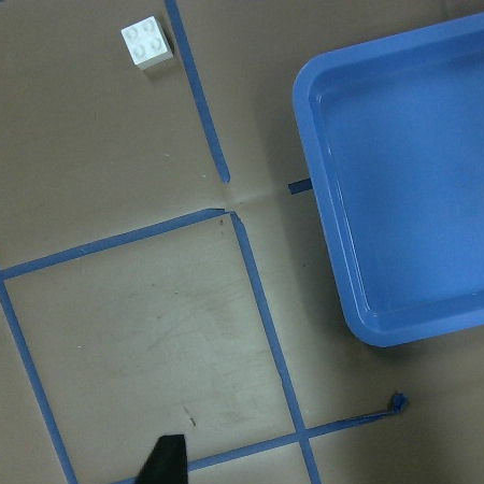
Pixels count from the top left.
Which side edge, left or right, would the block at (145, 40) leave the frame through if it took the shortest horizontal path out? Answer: left
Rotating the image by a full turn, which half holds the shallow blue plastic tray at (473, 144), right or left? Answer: right
